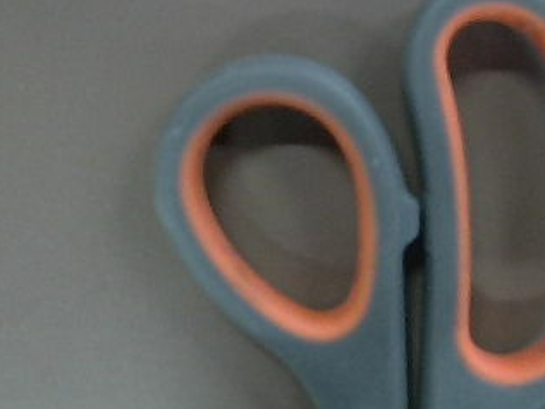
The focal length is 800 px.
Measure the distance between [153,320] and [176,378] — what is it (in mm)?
12

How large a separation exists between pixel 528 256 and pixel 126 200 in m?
0.073

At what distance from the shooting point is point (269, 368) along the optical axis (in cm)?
14.8

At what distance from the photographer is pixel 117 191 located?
14.4 cm

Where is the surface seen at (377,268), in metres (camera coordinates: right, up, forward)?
(0.018, -0.011, 0.133)

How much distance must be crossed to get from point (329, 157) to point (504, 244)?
0.036 m

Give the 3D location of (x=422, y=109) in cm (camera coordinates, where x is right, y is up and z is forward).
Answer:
(2.5, 1.6, 13.3)

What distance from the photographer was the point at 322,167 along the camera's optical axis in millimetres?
139

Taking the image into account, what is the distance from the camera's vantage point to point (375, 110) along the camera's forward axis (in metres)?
0.137

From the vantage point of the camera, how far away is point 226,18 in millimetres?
139

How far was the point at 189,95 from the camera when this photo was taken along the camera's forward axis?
0.455ft

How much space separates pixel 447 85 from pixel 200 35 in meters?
0.043

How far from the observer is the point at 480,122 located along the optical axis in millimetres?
137

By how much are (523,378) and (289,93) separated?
6.4cm

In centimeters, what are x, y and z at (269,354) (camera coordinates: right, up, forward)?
(-0.1, -2.8, 14.7)

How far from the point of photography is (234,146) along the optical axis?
5.47 inches

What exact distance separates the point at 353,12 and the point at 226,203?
0.040 meters

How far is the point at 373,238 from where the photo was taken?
133 mm
